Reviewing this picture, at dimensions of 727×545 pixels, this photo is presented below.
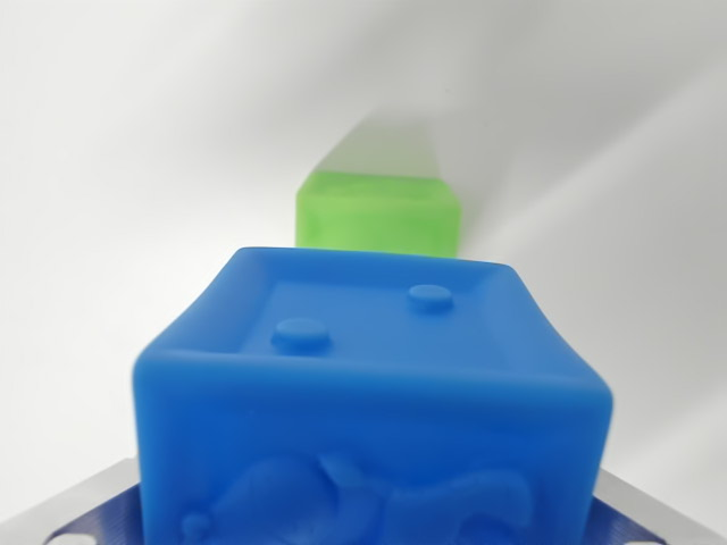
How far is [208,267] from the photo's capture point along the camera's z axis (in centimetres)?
24.6

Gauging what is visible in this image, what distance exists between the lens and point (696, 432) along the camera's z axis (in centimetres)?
26.8

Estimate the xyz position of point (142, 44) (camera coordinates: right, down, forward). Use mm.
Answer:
(-87, -87, 219)

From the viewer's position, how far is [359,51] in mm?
219

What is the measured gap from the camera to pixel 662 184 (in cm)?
23.3

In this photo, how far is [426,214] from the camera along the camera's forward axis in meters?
0.186

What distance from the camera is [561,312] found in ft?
0.821

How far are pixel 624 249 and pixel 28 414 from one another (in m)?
0.276

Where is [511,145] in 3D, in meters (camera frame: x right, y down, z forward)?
(0.055, -0.051, 0.229)

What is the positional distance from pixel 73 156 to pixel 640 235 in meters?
0.233

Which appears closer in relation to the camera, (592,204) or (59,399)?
(592,204)

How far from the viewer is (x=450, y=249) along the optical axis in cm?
19.0

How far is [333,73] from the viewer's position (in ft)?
0.727

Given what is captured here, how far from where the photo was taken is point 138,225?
241 mm

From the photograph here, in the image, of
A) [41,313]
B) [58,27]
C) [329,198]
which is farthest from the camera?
[41,313]

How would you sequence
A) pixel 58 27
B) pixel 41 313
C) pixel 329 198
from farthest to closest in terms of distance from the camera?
1. pixel 41 313
2. pixel 58 27
3. pixel 329 198

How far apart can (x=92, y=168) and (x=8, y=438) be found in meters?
0.139

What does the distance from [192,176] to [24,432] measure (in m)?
0.150

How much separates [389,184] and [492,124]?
4.8cm

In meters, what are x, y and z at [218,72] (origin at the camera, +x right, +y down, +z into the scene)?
(-0.059, -0.078, 0.222)

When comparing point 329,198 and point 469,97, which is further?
point 469,97

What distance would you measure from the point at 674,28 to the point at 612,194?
0.064 m
